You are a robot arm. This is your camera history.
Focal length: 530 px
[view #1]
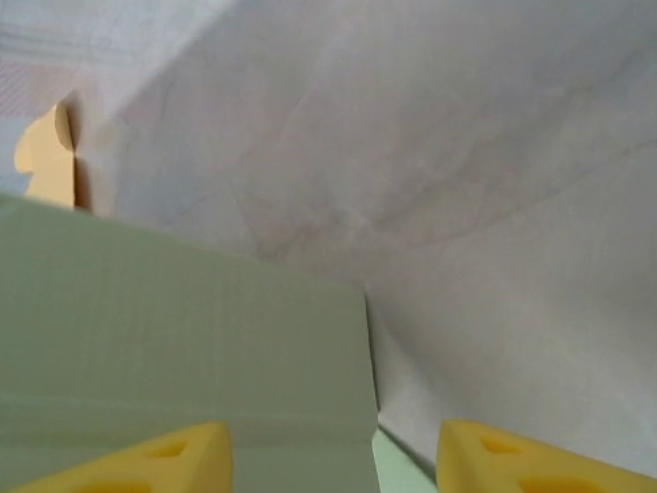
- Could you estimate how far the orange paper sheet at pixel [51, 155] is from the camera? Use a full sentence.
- The orange paper sheet at pixel [51, 155] appears at a camera distance of 435 millimetres.
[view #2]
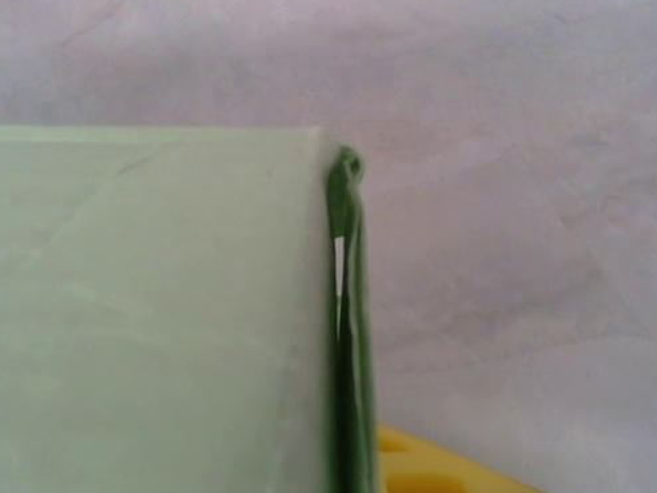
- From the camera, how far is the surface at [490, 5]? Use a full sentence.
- The range from the camera to the surface at [490, 5] is 238 millimetres.
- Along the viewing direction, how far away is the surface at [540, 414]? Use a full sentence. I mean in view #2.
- The surface at [540, 414] lies at roughly 174 millimetres from the camera.
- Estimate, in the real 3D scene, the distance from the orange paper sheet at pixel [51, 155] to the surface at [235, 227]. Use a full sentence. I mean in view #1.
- Going straight from the orange paper sheet at pixel [51, 155] to the surface at [235, 227] covers 299 millimetres.
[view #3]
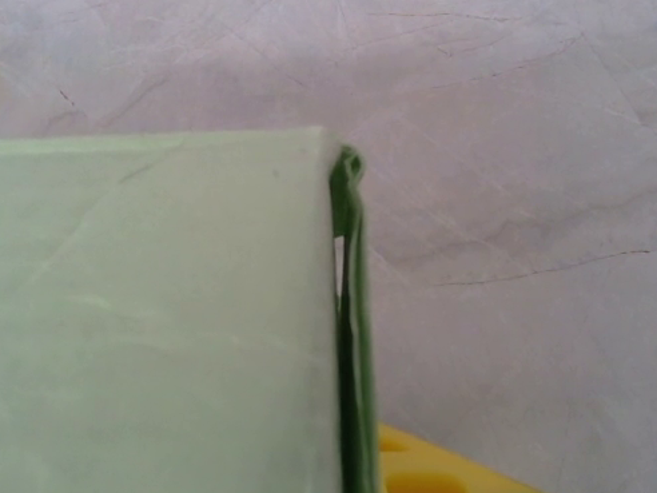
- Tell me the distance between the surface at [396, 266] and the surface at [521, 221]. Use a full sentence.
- The surface at [396, 266] and the surface at [521, 221] are 43 millimetres apart.
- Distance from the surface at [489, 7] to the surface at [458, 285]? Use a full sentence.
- The surface at [489, 7] lies at a distance from the surface at [458, 285] of about 108 millimetres.
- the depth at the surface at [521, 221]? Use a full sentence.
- Relative to the camera, the surface at [521, 221] sits at a depth of 167 millimetres.
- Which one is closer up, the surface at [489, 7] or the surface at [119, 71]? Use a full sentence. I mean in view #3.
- Of the surface at [489, 7] and the surface at [119, 71], the camera is closer to the surface at [489, 7].
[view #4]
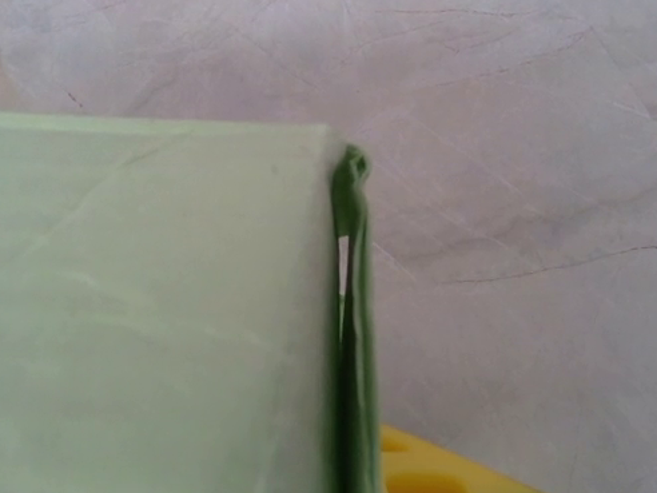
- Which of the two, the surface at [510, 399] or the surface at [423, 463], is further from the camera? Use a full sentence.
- Between the surface at [510, 399] and the surface at [423, 463], the more distant from the lens is the surface at [510, 399].
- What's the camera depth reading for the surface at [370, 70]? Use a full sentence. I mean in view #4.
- The range from the camera to the surface at [370, 70] is 208 millimetres.
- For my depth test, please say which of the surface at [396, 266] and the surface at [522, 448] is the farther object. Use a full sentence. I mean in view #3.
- Checking the surface at [396, 266] against the surface at [522, 448], the farther from the camera turns out to be the surface at [396, 266].
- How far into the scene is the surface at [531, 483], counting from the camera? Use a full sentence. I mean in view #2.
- The distance from the camera to the surface at [531, 483] comes out to 168 millimetres.
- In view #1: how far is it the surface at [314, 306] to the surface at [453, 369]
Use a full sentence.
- The Euclidean distance from the surface at [314, 306] to the surface at [453, 369] measures 41 millimetres.
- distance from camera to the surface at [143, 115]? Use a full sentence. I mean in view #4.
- The camera is separated from the surface at [143, 115] by 252 millimetres.
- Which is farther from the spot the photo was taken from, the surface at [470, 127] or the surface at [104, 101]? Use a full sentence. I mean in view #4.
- For the surface at [470, 127] versus the surface at [104, 101], the deeper object is the surface at [104, 101].
